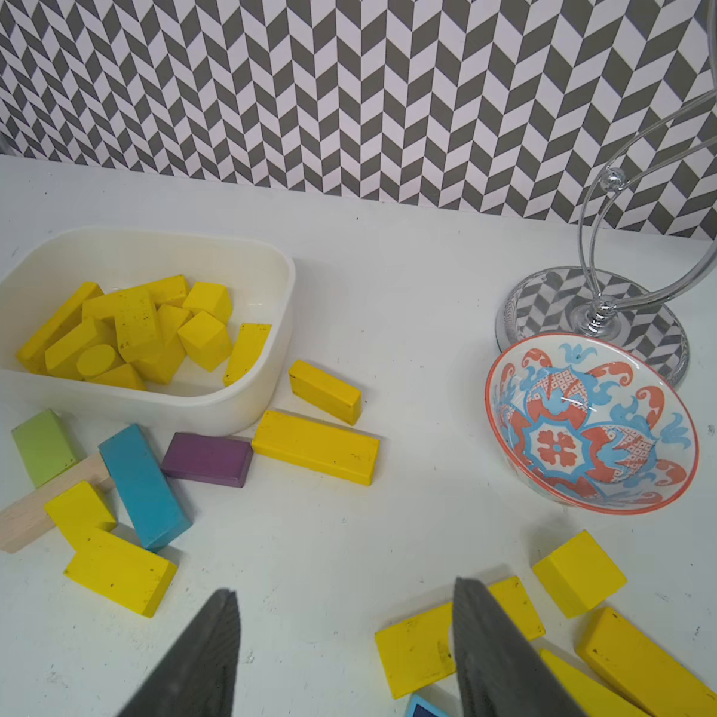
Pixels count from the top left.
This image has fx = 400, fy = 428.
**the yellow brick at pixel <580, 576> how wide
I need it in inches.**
I'd say 1.5 in.

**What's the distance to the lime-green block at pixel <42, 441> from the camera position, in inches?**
Depth: 12.0 in.

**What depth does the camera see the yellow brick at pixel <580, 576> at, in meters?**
Estimated at 0.225 m.

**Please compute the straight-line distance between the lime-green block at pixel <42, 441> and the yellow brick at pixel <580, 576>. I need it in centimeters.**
Approximately 36.9 cm.

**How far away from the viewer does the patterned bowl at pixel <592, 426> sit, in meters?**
About 0.292 m from the camera.

